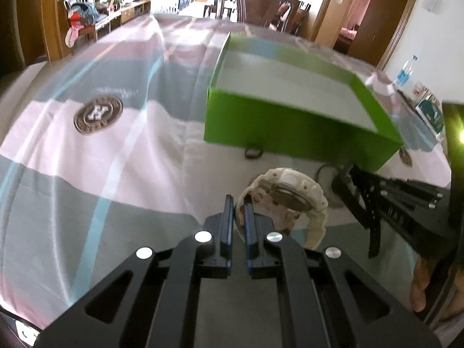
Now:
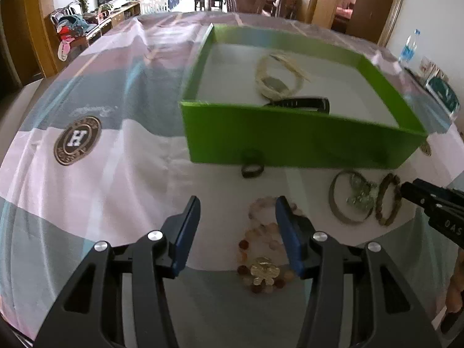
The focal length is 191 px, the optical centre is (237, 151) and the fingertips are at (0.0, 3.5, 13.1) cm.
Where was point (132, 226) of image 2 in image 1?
[150, 187]
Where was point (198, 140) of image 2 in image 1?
[213, 124]
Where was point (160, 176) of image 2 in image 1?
[178, 149]
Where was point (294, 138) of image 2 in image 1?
[290, 129]
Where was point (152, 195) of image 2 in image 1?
[171, 163]
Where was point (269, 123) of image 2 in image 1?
[275, 116]
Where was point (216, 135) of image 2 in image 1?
[229, 120]
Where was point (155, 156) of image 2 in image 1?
[174, 133]
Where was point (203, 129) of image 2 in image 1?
[220, 114]
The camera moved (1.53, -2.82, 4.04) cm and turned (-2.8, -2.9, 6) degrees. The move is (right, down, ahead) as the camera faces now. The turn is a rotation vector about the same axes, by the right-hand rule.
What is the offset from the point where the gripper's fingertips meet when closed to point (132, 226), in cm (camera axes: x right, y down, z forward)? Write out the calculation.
Match in image 1: (150, 187)
Lens distortion: too large to triangulate
Depth by eye ≈ 13.6 cm
Right of the camera ≈ -9.0 cm
Down from the camera ≈ 6.5 cm
From the fingertips = (right, down, depth) - fingertips = (-9.0, 6.5, 13.6) - (0.0, 3.5, 13.1) = (-9.0, 3.0, 0.5) cm
If I closed now, would that point be between the fingertips? no
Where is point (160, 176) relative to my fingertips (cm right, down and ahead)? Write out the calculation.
Match in image 1: (178, 149)
Lens distortion: small
Corrected for the turn = (178, 149) rotated by (2.8, 2.9, -6) degrees = (188, 145)
Parallax in y = 145 - 176 = -31 px
Pixels from centre = 145 - 151 = -6 px
Depth = (focal length · move down - pixels from centre · move ahead) / parallax = (191 · (-2.82) - (-6) · 4.04) / (-31) = (-538.62 - (-24.24)) / (-31) = -514.38 / (-31) = 16.6 cm
Right of the camera ≈ -7.1 cm
Down from the camera ≈ 2.3 cm
From the fingertips = (right, down, depth) - fingertips = (-7.1, 2.3, 16.6) - (0.0, 3.5, 13.1) = (-7.1, -1.2, 3.5) cm
If I closed now, would that point be between the fingertips? no
